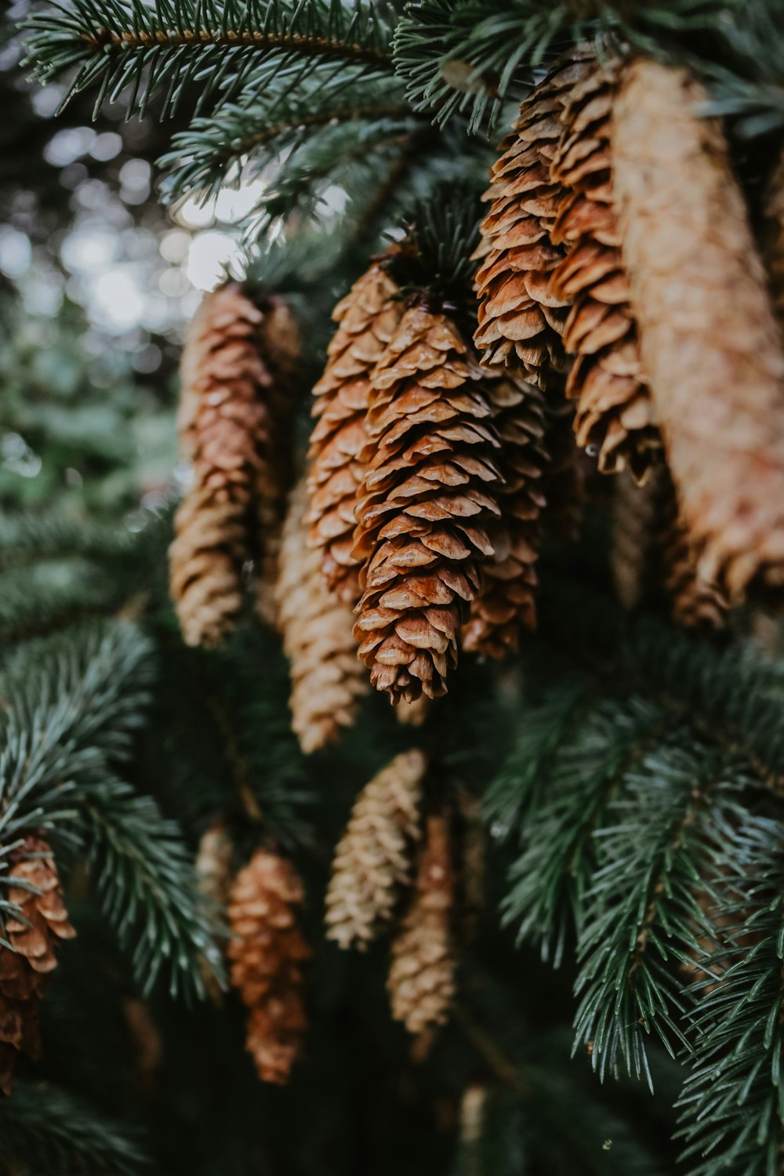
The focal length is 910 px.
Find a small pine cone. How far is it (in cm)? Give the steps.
Location: (600, 284)
Edge pixels: (578, 54), (614, 470)
Size in pixels = √((614 − 578)² + (470 − 54)²) = 418 px
Real size ≈ 12.0 cm
Depth = focal length × real size ÷ size in pixels = 910 × 12.0 ÷ 418 = 26.1 cm
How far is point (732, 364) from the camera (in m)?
0.225
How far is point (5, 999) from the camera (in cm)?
34.7
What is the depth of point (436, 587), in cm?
30.4
